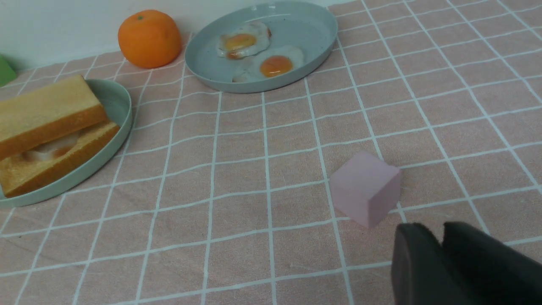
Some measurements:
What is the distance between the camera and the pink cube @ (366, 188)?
252 mm.
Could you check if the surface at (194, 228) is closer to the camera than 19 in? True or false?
True.
